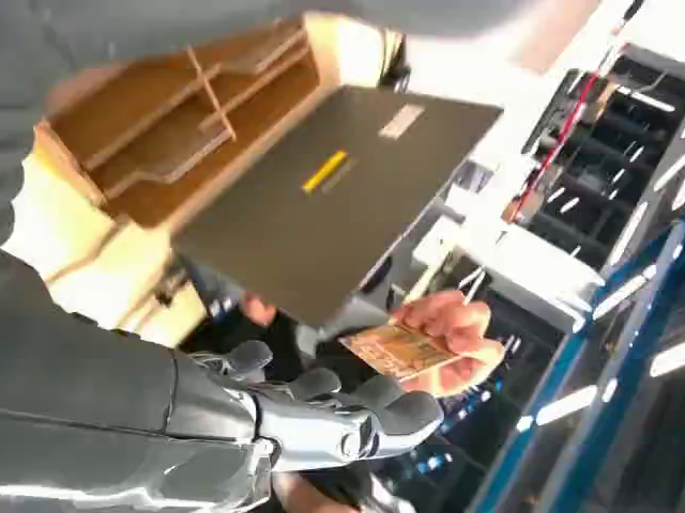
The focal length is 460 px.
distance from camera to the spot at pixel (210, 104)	31.5 cm
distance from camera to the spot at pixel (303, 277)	44.0 cm
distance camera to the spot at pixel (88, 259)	45.6 cm
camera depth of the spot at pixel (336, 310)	40.6 cm
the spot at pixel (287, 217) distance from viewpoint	50.1 cm
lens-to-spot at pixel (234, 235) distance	50.1 cm
